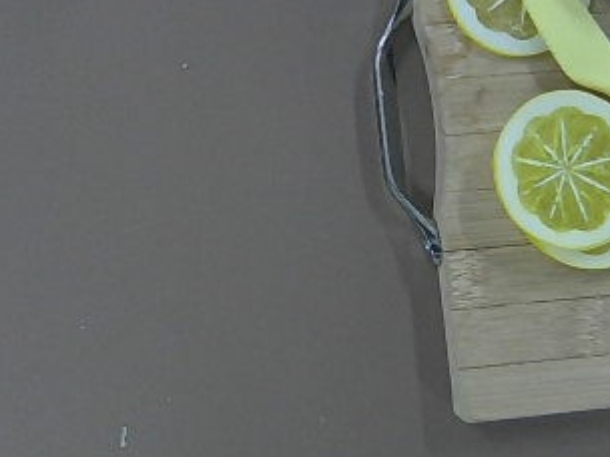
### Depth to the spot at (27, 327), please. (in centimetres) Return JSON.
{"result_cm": 35.9}

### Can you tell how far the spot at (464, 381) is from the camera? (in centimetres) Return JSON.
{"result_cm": 35.7}

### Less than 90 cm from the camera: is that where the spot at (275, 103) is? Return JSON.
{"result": true}

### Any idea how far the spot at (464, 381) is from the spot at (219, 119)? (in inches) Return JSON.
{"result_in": 5.4}

